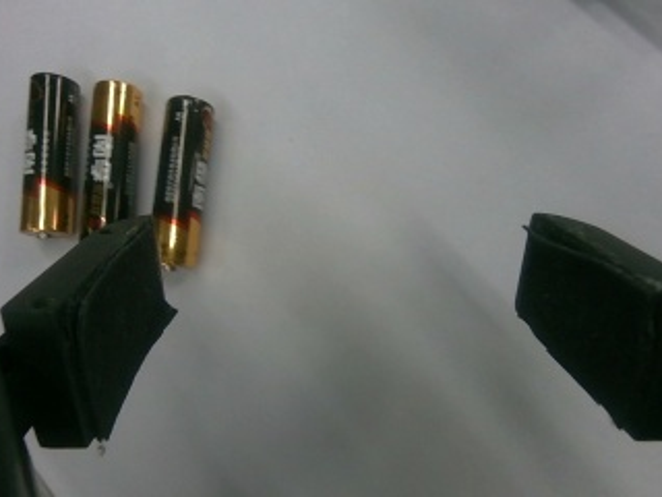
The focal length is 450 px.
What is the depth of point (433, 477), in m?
0.122
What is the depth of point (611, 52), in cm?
12.9
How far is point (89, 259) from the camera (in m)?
0.077
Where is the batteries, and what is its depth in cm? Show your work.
Location: (114, 156)
Opposite edges: (90, 156), (137, 158)
Size in the image = sqrt((137 - 90)**2 + (158 - 156)**2) = 47 px
True size ~ 1.3 cm
Distance = focal length * true size / size in the image = 450 * 1.3 / 47 = 12.4 cm
